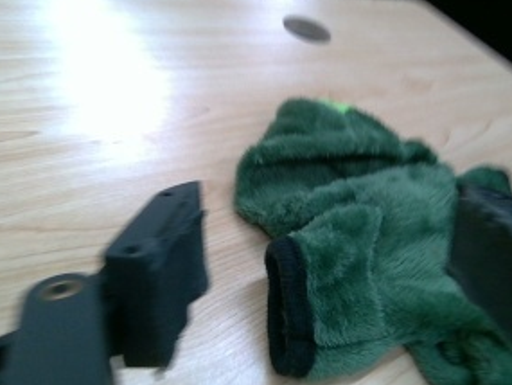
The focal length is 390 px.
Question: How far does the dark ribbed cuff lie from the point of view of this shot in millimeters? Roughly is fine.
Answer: 150

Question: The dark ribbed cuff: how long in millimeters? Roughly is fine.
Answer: 54

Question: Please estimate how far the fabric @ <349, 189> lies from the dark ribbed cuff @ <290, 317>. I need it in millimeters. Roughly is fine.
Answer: 70

